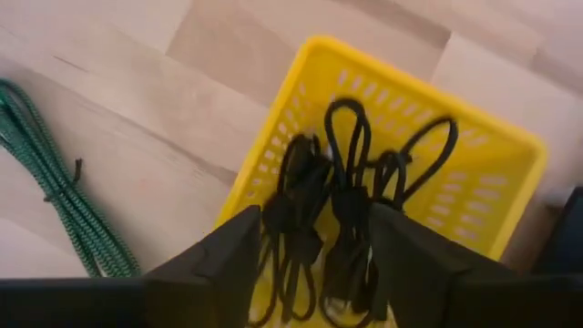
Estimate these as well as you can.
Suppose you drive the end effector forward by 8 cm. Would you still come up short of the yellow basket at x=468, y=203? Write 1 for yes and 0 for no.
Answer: 0
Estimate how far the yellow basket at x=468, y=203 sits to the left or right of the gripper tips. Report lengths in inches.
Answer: Right: 3.2 in
